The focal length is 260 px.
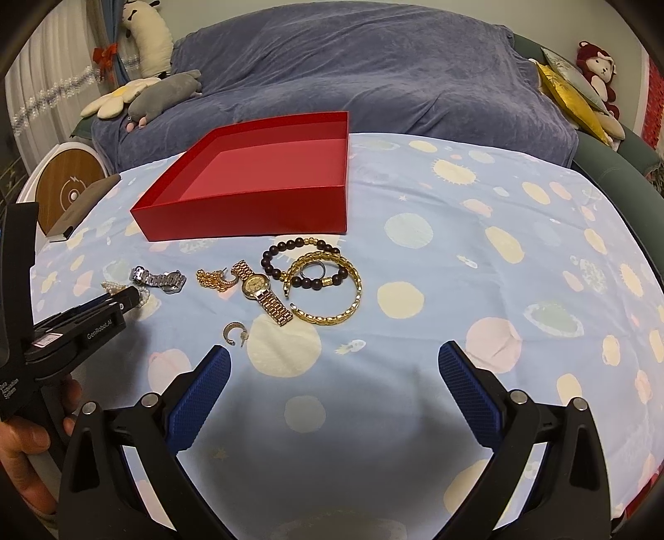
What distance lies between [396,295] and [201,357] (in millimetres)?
150

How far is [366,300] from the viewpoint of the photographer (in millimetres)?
184

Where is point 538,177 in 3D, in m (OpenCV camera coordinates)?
(0.350, -0.157, 0.306)

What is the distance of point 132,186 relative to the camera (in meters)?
0.372

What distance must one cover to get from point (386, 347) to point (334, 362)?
3.5 centimetres

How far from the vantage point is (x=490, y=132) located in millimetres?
676

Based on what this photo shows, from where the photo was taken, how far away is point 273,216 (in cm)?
21.8

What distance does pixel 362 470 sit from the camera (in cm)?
10.8

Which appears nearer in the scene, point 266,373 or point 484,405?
point 484,405

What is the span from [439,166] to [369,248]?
0.652 feet

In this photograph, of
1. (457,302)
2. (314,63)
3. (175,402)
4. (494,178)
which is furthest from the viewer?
(314,63)

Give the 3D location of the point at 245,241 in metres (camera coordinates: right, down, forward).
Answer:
(-0.084, -0.027, 0.235)

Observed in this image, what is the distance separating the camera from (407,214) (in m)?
0.246

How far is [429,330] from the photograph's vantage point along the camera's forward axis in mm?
164

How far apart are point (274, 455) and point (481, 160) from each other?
454mm

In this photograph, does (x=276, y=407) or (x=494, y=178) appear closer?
(x=276, y=407)

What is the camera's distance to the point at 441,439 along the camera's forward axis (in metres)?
0.114
